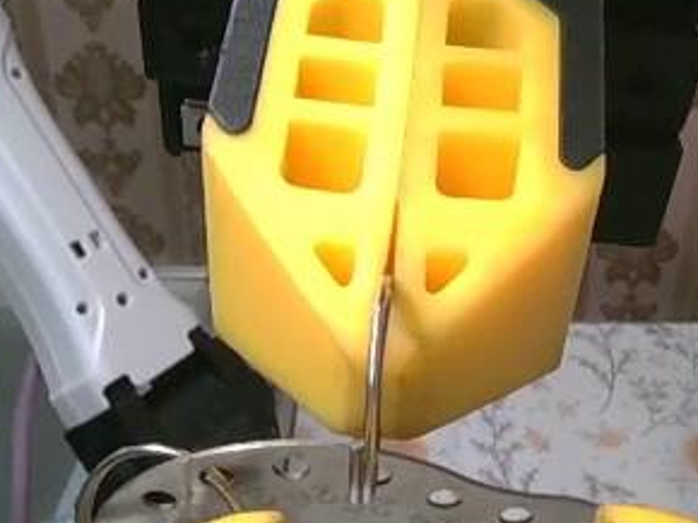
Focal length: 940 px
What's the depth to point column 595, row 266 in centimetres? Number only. 77.7
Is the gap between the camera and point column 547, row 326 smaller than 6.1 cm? Nope.
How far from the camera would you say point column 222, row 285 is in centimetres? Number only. 12.3
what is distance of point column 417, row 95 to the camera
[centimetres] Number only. 12.1
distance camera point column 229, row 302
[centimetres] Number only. 12.3
